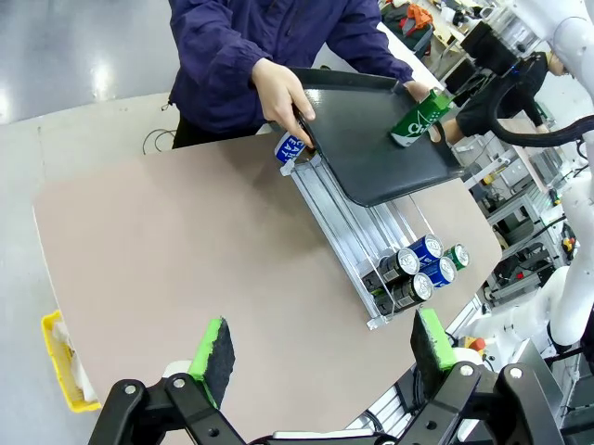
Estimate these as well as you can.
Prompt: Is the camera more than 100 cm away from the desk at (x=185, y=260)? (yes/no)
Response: no

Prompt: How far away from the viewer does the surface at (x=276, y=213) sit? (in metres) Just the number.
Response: 0.649

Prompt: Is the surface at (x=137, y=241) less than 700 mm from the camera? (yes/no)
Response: yes

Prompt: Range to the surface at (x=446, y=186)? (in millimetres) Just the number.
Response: 1014

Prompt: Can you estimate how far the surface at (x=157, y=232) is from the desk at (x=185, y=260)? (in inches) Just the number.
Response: 2.6

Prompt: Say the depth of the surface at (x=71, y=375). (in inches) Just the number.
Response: 35.8

